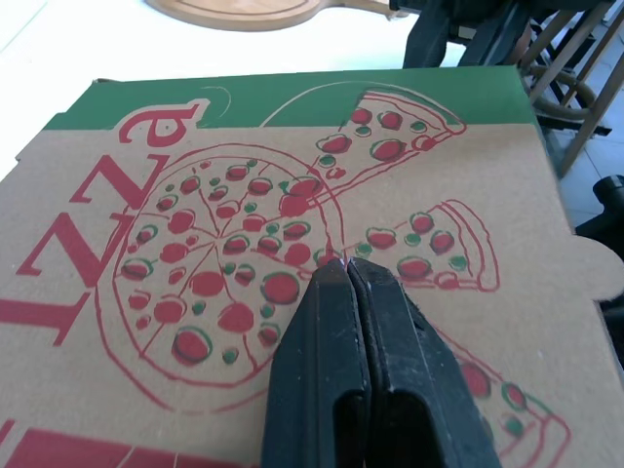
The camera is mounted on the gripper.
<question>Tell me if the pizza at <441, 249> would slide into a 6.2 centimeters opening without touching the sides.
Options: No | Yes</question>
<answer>Yes</answer>
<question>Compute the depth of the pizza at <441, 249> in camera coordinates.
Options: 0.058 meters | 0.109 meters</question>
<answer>0.109 meters</answer>
